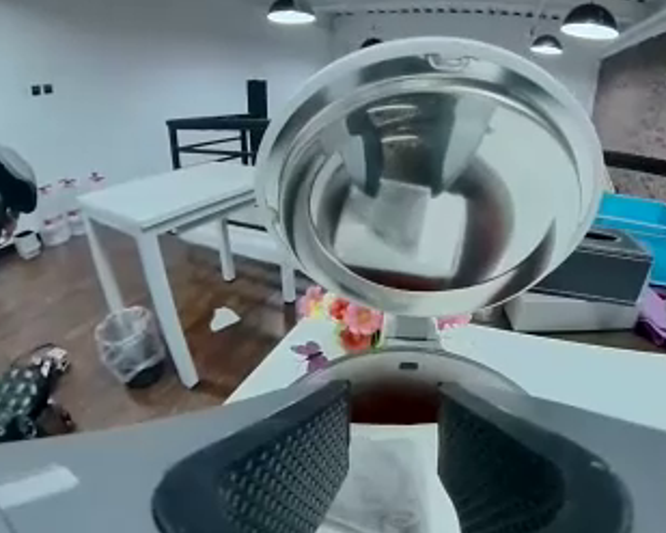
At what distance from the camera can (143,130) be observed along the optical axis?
11.672ft

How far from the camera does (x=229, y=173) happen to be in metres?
1.595

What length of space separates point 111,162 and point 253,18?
117.47 inches

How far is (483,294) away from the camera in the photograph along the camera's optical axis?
0.141 meters

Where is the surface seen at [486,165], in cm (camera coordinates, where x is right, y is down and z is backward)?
(4.8, -3.2, -9.2)

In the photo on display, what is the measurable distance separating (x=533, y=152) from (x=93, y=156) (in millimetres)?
4290

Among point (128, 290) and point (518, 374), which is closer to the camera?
point (518, 374)

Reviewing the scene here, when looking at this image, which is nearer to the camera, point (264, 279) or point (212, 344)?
point (212, 344)

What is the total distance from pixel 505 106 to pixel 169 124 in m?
2.917

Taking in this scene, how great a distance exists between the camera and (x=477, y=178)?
3.81 inches

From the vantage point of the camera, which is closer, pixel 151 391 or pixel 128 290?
pixel 151 391

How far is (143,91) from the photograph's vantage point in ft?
11.019

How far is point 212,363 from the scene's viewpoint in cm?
154.3

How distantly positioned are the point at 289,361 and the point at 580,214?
43.5 centimetres

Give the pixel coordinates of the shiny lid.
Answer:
(427, 188)

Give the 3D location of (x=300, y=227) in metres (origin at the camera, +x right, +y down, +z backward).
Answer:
(-0.013, -0.015, -0.128)

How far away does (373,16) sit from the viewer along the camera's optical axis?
4.583 m

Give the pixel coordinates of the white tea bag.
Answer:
[380, 506]

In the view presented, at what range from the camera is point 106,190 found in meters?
1.374
